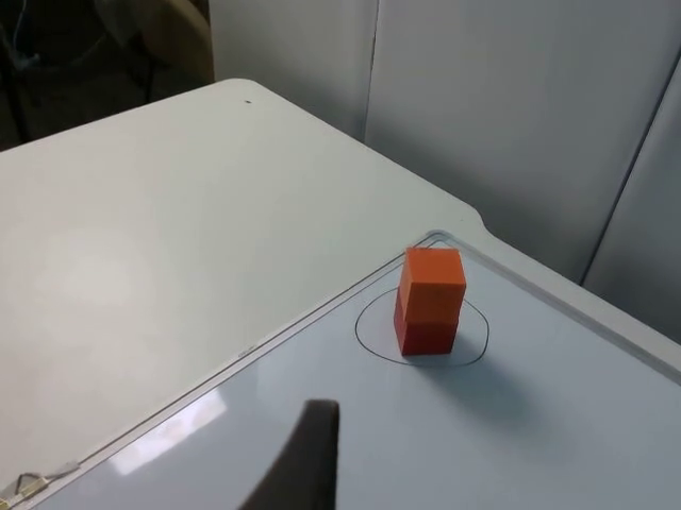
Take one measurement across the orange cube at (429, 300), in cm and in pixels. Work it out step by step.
Physical size ≈ 10.4 cm
Edge pixels: (422, 353), (437, 249)
Size in the image = √((437 − 422)² + (353 − 249)²) = 105 px
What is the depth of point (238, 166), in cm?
87.9
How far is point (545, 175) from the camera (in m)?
0.790
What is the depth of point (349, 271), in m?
0.727
